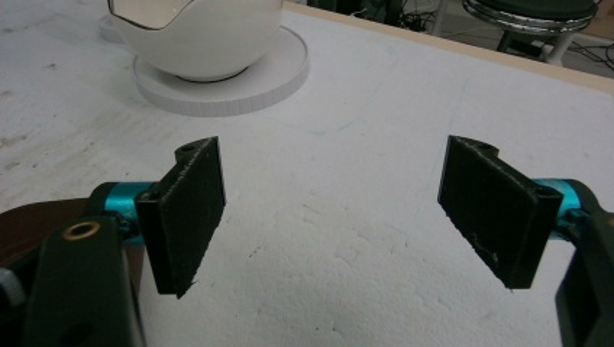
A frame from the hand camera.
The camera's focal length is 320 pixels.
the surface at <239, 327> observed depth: 15 cm
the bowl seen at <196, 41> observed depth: 22 cm
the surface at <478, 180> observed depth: 9 cm
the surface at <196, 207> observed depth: 9 cm
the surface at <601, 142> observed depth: 24 cm
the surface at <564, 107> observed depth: 27 cm
